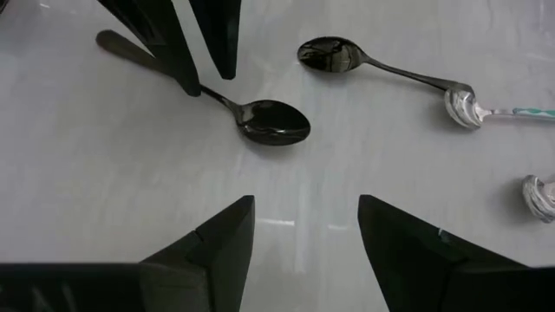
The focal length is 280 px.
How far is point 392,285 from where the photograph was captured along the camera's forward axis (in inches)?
3.18

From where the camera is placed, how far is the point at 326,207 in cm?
19.9

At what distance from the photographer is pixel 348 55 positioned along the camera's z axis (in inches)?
9.33

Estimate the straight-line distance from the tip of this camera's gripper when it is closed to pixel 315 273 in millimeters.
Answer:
93

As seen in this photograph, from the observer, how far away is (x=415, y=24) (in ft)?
0.943

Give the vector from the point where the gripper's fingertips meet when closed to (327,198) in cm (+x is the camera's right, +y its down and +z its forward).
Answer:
(2.3, 1.1, 9.2)

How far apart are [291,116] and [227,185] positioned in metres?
0.065

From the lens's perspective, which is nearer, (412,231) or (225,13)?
(412,231)

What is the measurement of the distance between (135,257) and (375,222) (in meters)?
0.145

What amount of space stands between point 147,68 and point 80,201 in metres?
0.106

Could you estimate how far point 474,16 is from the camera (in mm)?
310

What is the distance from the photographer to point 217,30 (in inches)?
6.65

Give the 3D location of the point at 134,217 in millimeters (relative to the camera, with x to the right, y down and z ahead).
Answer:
(-91, 37, 173)

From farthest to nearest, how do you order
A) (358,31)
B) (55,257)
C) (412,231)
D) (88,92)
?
1. (358,31)
2. (88,92)
3. (55,257)
4. (412,231)

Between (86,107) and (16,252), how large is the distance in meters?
0.097

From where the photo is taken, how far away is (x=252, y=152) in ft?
0.668

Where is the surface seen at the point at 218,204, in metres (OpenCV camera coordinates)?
(-0.041, 0.032, 0.186)

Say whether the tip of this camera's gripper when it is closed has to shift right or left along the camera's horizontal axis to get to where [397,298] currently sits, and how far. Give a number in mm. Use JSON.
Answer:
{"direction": "right", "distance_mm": 22}

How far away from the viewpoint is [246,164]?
0.200m

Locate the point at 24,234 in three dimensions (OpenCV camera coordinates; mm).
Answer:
(-147, 44, 159)

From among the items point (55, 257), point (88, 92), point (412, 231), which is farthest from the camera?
point (88, 92)

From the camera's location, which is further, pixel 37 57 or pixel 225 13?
pixel 37 57

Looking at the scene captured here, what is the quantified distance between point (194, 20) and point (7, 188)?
0.585 ft

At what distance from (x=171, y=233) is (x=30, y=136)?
0.367 ft

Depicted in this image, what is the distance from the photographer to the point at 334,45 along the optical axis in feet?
0.777

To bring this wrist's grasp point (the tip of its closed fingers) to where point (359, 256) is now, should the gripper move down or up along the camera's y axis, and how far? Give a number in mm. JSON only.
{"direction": "down", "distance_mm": 49}

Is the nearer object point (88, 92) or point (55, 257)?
point (55, 257)
